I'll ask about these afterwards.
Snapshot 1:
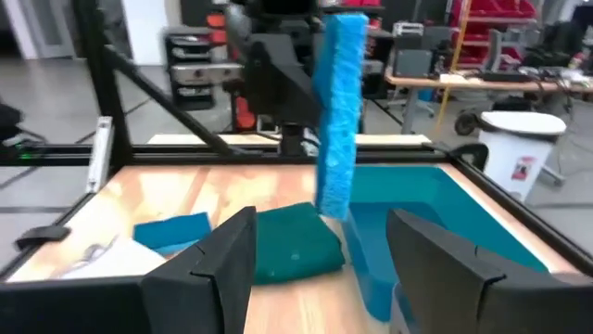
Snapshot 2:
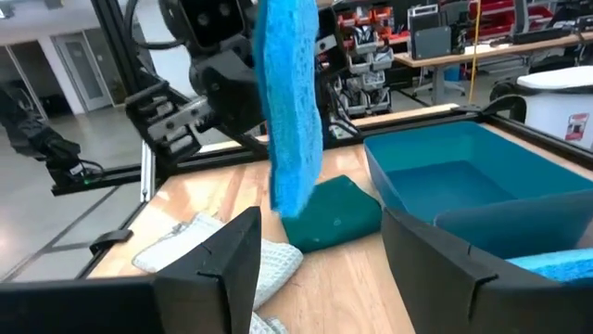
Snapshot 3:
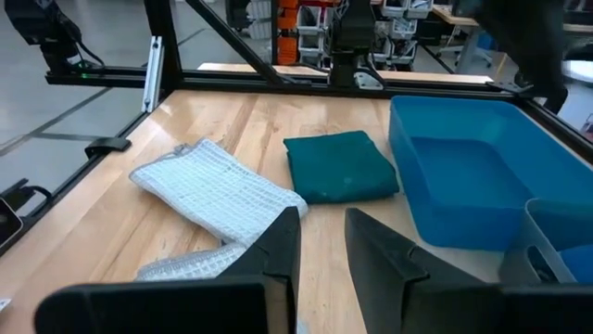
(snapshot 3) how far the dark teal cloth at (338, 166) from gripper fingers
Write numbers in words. Twenty-eight centimetres.
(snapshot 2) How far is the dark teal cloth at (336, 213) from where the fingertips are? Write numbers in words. Thirty centimetres.
